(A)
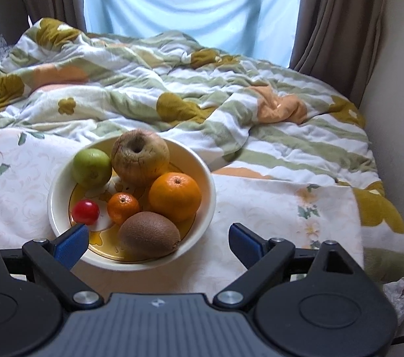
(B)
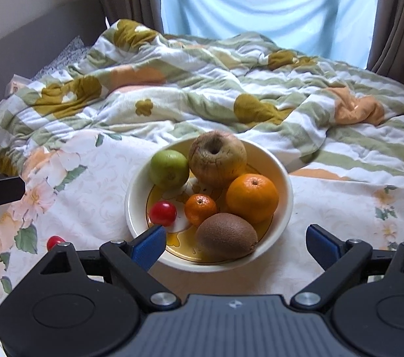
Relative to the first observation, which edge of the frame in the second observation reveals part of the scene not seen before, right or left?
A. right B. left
B
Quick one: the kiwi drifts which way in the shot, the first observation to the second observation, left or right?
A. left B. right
B
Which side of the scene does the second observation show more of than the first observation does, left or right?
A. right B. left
B
